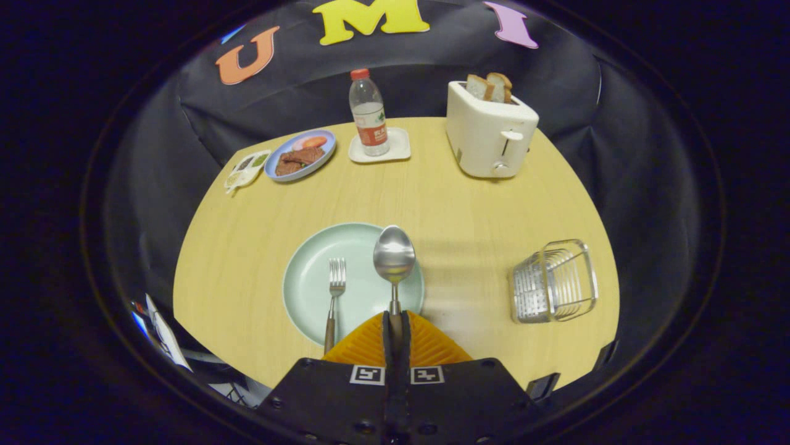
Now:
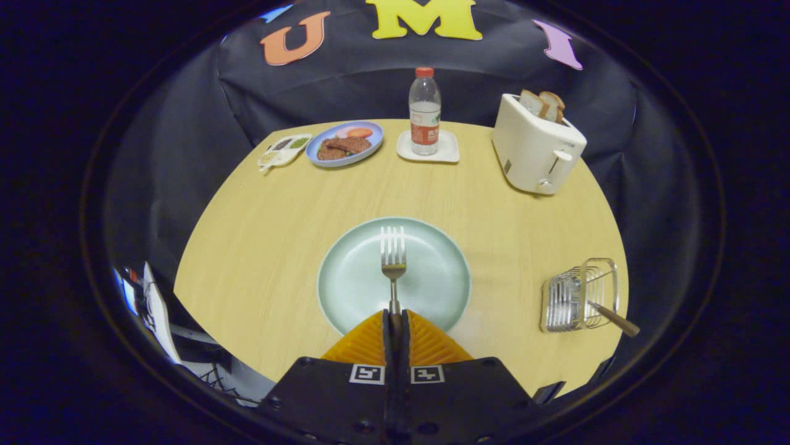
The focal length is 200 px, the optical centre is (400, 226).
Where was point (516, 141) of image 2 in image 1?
[463, 128]
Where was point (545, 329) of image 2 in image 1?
[517, 320]
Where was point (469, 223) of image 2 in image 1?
[422, 218]
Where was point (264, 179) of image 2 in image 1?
[232, 200]
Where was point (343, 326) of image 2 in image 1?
[311, 331]
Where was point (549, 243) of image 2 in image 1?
[513, 228]
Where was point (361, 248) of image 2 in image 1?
[318, 256]
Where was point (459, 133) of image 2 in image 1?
[412, 128]
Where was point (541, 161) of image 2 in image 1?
[491, 144]
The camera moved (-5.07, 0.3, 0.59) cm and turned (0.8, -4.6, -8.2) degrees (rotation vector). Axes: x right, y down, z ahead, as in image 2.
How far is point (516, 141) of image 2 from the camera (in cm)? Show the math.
Match in image 1: (463, 128)
Lens distortion: too large to triangulate
Depth ≈ 29.2 cm
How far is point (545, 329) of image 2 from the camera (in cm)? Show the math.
Match in image 1: (517, 320)
Lens distortion: too large to triangulate
Depth ≈ 18.0 cm
